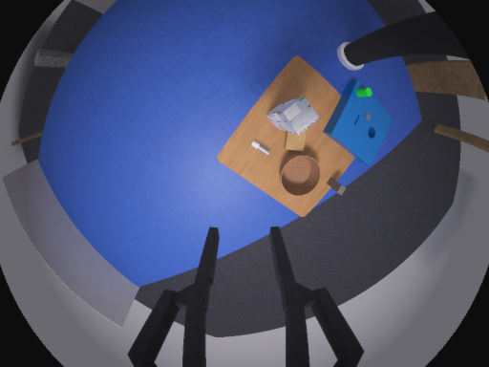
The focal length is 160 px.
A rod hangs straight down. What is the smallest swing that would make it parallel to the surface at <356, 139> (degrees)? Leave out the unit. 90
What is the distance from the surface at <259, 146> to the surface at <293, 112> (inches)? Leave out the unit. 7.1
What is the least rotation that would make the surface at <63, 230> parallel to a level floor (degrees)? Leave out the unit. 90
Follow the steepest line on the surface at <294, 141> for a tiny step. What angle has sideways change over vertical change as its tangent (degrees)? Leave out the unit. 90
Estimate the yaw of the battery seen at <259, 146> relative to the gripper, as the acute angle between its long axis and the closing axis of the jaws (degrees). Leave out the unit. 33
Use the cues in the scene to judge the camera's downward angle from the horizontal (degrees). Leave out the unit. 67
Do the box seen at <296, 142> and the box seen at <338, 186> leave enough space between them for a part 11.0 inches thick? no
